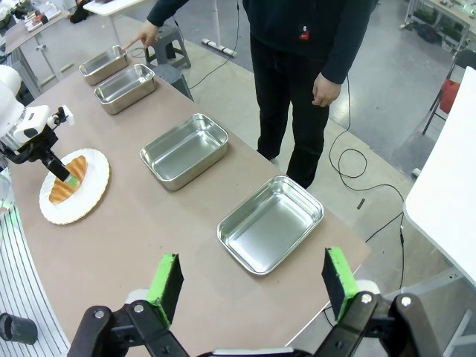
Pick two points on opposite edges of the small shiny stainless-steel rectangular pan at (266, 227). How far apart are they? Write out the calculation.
Actual size ≈ 18.6 cm
Edge pixels: (235, 257), (304, 190)
Apparent size = √((304 − 235)² + (257 − 190)²) = 96 px
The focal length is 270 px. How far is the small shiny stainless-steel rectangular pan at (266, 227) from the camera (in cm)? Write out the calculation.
Depth = focal length × actual size ÷ apparent size = 270 × 18.6 ÷ 96 = 52.3 cm
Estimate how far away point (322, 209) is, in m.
0.481
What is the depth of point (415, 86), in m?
2.106
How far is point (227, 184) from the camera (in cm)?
58.9
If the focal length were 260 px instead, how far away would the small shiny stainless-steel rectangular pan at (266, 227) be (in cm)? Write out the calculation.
Depth = focal length × actual size ÷ apparent size = 260 × 18.6 ÷ 96 = 50.4 cm
